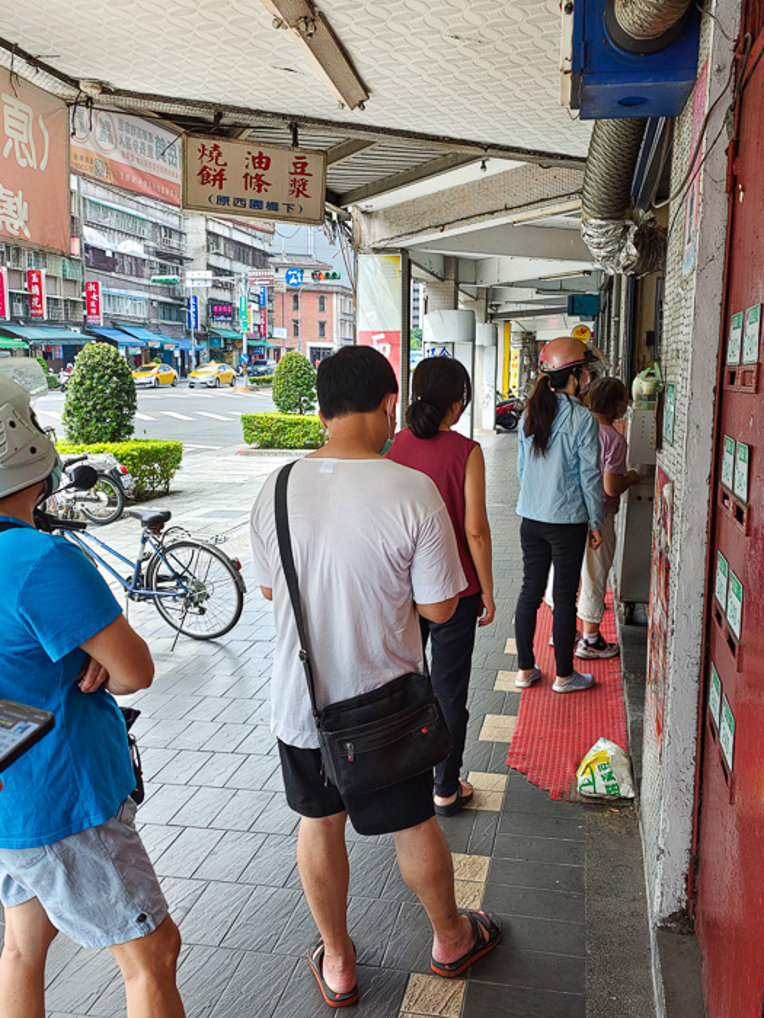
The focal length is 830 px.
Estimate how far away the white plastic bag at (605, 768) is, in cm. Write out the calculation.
Endpoints: (605, 737), (605, 798)
True size ≈ 25.6 cm
Apparent size = 798 − 737 = 61 px
Depth = focal length × true size / apparent size = 830 × 25.6 / 61 = 348.3 cm
